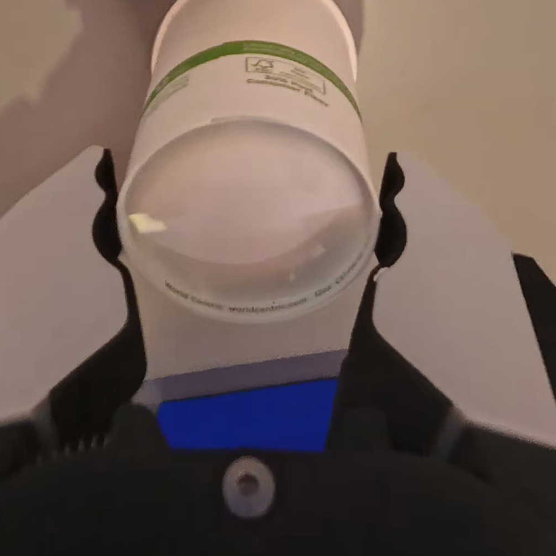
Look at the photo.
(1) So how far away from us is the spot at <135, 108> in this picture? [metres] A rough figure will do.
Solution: The z-distance from the camera to the spot at <135, 108> is 0.19 m.
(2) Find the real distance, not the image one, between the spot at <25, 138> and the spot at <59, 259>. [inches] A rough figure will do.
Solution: The direct distance between the spot at <25, 138> and the spot at <59, 259> works out to 6 in.
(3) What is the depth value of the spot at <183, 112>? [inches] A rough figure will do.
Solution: Relative to the camera, the spot at <183, 112> sits at a depth of 4 in.
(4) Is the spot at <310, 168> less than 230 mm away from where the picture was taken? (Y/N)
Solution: Y
